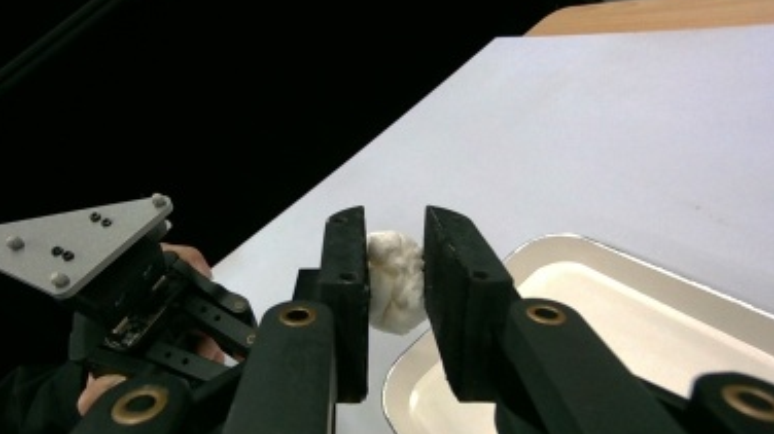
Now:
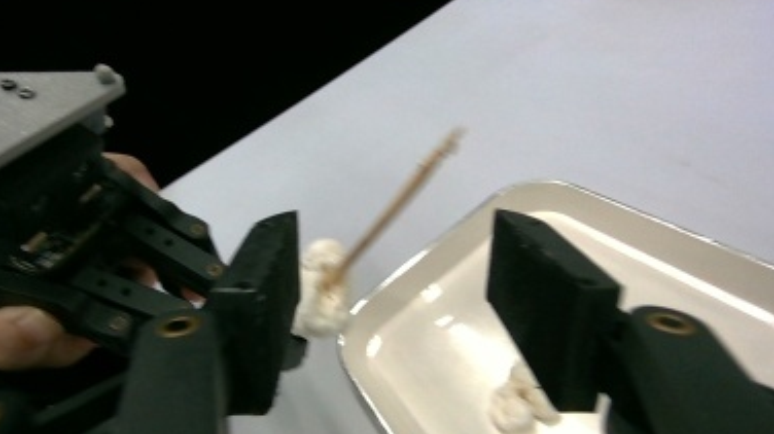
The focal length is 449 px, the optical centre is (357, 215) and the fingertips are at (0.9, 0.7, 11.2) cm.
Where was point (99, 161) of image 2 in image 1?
[161, 259]
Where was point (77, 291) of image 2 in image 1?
[149, 362]
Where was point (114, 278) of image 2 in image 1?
[176, 350]
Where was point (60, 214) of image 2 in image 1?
[137, 303]
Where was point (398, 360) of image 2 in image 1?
[435, 408]
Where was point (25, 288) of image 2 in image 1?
[114, 362]
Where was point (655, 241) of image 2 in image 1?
[669, 292]
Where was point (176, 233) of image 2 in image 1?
[223, 309]
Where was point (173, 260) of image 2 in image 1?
[221, 332]
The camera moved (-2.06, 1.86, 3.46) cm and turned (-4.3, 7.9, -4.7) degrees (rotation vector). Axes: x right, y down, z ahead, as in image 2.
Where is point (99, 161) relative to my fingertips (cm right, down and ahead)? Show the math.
In image 1: (161, 259)
Lens distortion: small
Without the rotation = (161, 259) rotated by (4.3, -7.9, 4.7) degrees = (81, 207)
Parallax in y = 207 - 161 = 46 px
Pixels from centre = 207 - 215 = -8 px
Depth = (focal length × move down - pixels from centre × move ahead) / parallax = (449 × 1.86 - (-8) × 3.46) / 46 = (835.14 - (-27.68)) / 46 = 862.82 / 46 = 18.8 cm
Right of the camera = (x - centre x) × depth / focal length = (99 - 357) × 18.8 / 449 = -10.8 cm
Down from the camera = (y - centre y) × depth / focal length = (161 - 215) × 18.8 / 449 = -2.3 cm
Offset = (right, down, depth) - fingertips = (-10.8, -2.3, 18.8) - (0.9, 0.7, 11.2) = (-11.7, -3.0, 7.6) cm
Between the fingers? no
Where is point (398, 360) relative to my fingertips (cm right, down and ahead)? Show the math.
In image 1: (435, 408)
Lens distortion: small
Without the rotation = (435, 408) rotated by (4.3, -7.9, 4.7) degrees = (357, 370)
Parallax in x = 357 - 398 = -41 px
Pixels from centre = 357 - 357 = 0 px
Depth = (focal length × move right - pixels from centre × move ahead) / parallax = (449 × (-2.06) - 0 × 3.46) / (-41) = (-924.94 - 0) / (-41) = -924.94 / (-41) = 22.6 cm
Right of the camera = (x - centre x) × depth / focal length = (398 - 357) × 22.6 / 449 = 2.1 cm
Down from the camera = (y - centre y) × depth / focal length = (360 - 215) × 22.6 / 449 = 7.3 cm
Offset = (right, down, depth) - fingertips = (2.1, 7.3, 22.6) - (0.9, 0.7, 11.2) = (1.2, 6.6, 11.4) cm
Between the fingers? no
